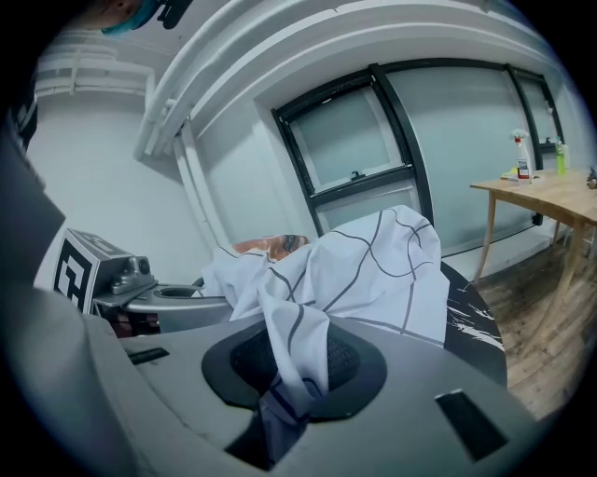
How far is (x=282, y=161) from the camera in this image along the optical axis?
0.931 meters

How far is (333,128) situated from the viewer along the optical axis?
3.079 feet

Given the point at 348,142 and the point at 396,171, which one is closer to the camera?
the point at 396,171

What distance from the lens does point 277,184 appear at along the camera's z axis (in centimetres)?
92.7

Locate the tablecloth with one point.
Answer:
[298, 349]

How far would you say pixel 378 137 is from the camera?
0.854m

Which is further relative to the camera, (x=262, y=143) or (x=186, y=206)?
(x=186, y=206)

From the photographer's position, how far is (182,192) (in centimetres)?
120.1

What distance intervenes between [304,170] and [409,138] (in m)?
0.840

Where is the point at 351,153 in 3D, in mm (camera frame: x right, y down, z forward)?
(421, -678, 978)

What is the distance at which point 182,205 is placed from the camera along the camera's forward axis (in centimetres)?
119.2

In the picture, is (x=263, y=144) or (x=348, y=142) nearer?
(x=263, y=144)

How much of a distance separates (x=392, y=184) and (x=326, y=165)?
21.53 inches

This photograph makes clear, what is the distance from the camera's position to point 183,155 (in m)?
0.919

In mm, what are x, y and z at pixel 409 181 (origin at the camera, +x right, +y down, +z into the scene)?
(847, -439, 868)

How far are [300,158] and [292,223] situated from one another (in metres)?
0.566

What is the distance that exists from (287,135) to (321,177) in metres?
0.459

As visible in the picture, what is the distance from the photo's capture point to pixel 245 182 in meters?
1.018
